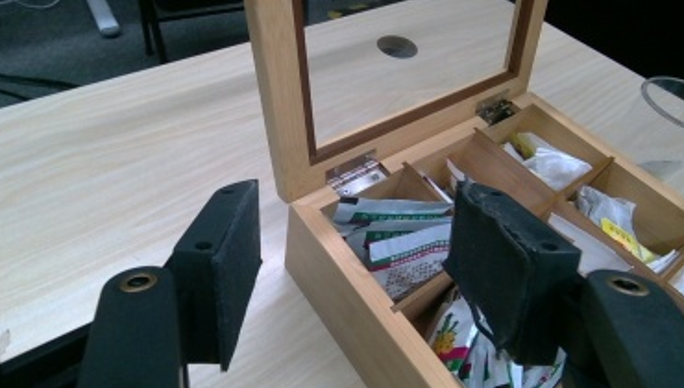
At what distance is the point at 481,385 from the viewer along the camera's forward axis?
6.98 inches

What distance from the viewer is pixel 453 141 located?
0.912 ft

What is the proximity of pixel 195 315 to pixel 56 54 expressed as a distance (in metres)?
1.657

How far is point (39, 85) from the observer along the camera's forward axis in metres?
1.224

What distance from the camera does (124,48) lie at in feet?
4.567

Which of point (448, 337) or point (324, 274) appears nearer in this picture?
point (448, 337)

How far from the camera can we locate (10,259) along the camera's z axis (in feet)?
0.831

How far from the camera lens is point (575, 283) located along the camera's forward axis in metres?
0.075

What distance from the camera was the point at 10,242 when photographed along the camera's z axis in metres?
0.260

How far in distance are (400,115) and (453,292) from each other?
11.4 centimetres

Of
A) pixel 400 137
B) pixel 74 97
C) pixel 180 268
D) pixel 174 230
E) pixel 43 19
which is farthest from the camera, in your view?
pixel 43 19

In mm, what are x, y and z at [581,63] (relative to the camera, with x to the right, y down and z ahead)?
(300, -164, 514)

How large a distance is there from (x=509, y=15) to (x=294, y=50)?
7.15 inches

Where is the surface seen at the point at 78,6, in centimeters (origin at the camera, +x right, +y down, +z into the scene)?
(-103.6, -73.8, 151.6)

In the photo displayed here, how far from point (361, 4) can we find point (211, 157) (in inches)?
7.25

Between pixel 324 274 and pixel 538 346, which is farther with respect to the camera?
pixel 324 274

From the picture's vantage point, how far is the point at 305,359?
0.245 m

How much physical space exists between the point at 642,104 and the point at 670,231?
0.101 meters

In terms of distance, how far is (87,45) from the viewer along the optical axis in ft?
4.529

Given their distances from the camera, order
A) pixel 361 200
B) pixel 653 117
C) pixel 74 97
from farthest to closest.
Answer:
pixel 74 97 > pixel 653 117 > pixel 361 200

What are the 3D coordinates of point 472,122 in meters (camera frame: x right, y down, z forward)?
(0.093, -0.051, 0.293)

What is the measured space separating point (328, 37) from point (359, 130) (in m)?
0.060

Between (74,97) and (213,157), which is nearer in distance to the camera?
(213,157)
